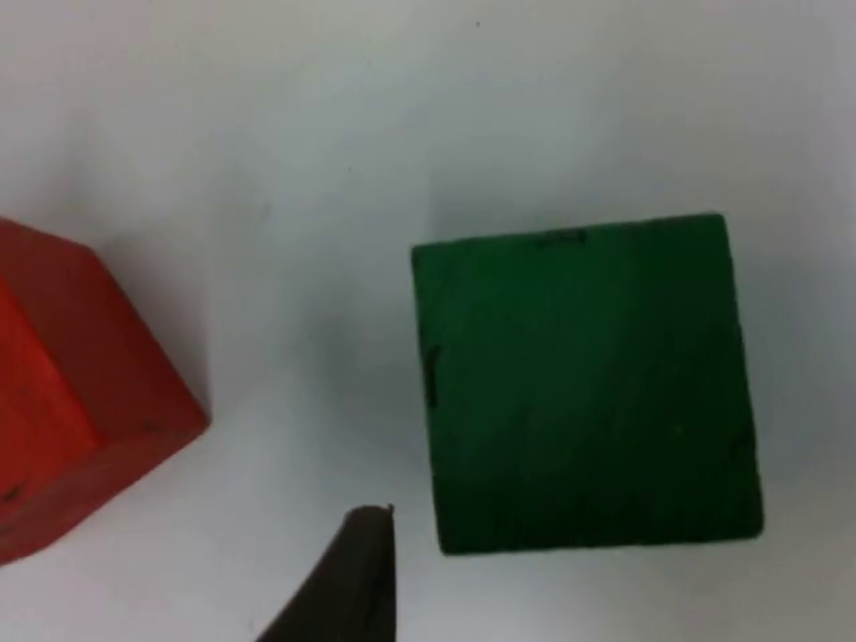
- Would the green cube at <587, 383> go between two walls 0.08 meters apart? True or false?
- true
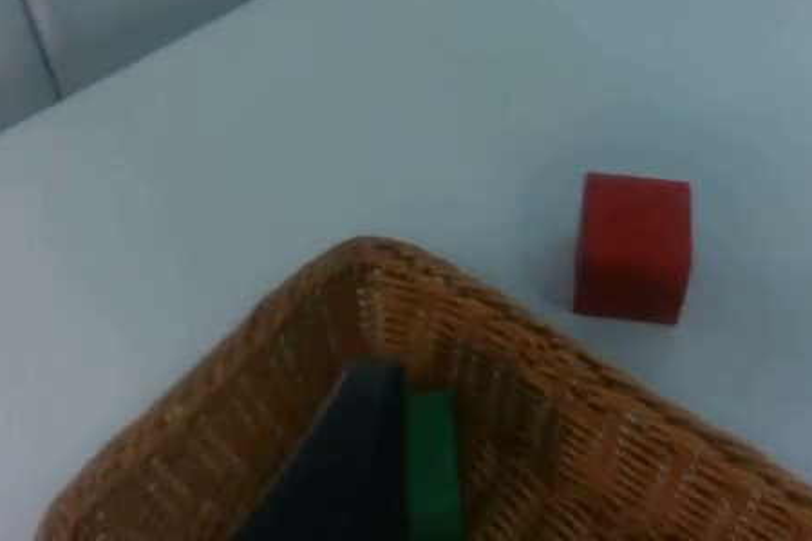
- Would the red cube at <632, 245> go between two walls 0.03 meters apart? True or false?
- false
